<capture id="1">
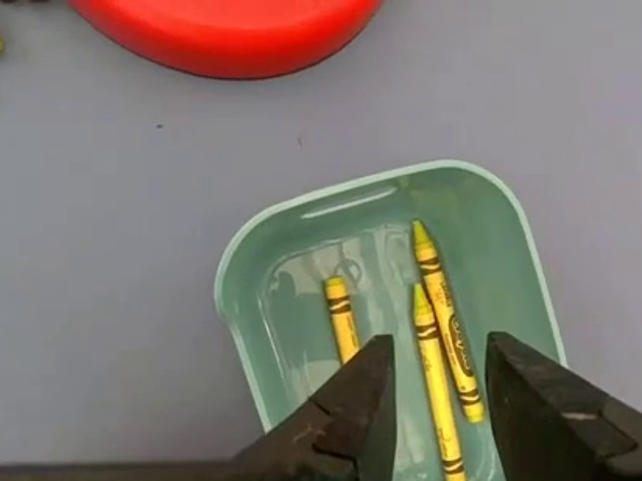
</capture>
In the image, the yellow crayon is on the right.
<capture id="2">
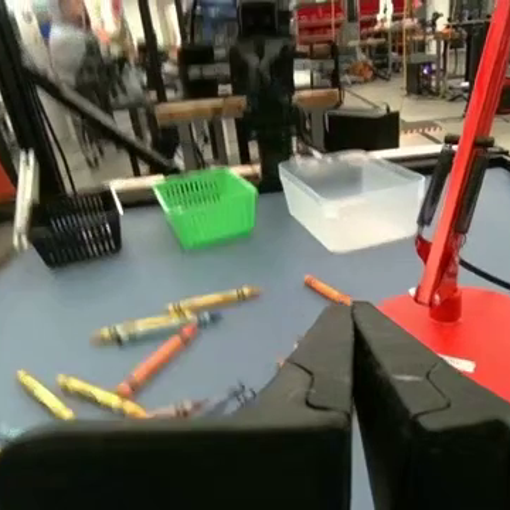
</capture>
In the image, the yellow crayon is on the left.
